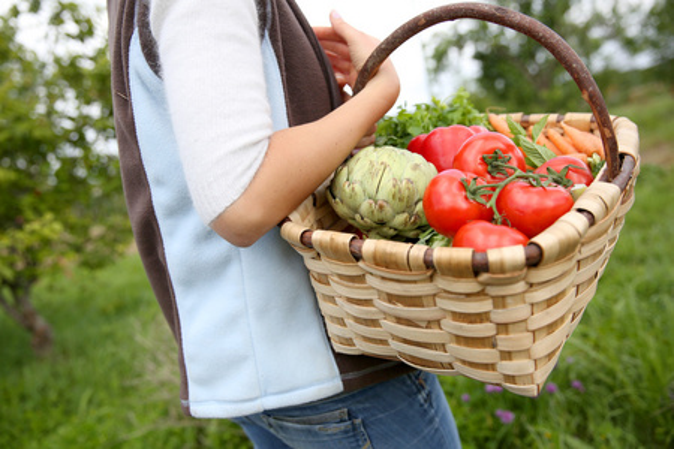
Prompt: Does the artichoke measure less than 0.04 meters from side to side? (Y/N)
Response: N.

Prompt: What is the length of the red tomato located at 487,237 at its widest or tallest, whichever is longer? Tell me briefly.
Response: 0.072 meters or so.

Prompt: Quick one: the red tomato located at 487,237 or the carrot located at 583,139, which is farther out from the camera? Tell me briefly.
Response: The carrot, by depth.

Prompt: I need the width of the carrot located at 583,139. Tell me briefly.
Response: It measures about 0.026 meters.

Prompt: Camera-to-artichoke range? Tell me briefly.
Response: That's 0.891 meters.

